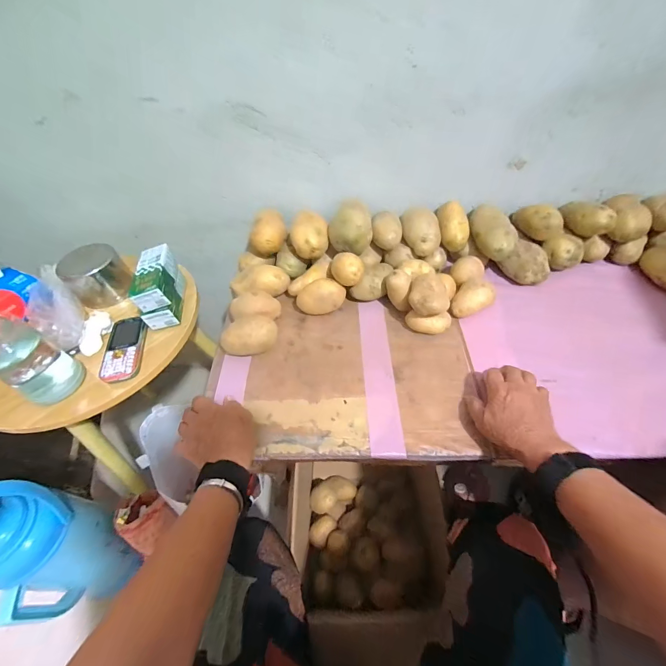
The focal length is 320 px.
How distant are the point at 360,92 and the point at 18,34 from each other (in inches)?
19.57

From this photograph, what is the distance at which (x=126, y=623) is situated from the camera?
0.218m

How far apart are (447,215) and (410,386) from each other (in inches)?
12.93

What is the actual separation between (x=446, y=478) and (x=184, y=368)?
2.940ft

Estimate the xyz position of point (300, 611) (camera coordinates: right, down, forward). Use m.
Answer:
(-0.048, 0.402, 0.456)

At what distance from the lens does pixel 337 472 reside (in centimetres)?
84.6

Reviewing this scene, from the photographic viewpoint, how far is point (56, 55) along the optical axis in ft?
1.580

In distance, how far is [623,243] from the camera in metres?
0.583

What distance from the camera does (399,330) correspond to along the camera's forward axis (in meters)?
0.541

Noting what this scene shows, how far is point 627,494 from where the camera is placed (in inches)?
11.03

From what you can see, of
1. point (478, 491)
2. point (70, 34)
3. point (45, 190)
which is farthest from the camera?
point (478, 491)

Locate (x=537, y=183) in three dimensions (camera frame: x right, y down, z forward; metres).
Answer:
(0.379, -0.276, 0.584)

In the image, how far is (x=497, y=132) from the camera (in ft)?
1.720

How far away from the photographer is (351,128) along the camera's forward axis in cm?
54.1

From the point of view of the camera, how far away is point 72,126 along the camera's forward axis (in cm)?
54.2

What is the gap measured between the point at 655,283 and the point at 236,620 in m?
0.836

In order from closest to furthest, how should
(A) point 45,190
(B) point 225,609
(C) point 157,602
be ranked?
1. (C) point 157,602
2. (B) point 225,609
3. (A) point 45,190

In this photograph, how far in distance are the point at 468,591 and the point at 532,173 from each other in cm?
65.9

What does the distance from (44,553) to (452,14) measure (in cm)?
104.2

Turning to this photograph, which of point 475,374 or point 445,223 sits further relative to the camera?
point 445,223

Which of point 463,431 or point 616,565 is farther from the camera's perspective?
point 463,431

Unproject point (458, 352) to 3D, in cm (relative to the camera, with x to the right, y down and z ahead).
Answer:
(20.0, 3.1, 50.4)

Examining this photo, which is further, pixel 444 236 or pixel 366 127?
pixel 444 236
